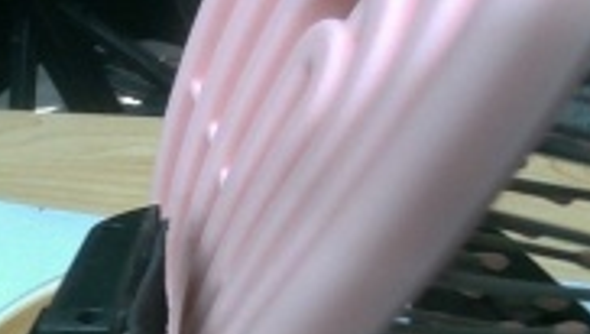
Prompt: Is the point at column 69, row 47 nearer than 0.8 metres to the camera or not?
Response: no

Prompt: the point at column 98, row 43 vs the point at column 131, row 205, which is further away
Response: point at column 98, row 43

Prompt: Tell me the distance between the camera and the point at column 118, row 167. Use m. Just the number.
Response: 0.396

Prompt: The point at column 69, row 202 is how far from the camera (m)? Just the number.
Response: 0.381

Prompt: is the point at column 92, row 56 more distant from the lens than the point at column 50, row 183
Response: yes

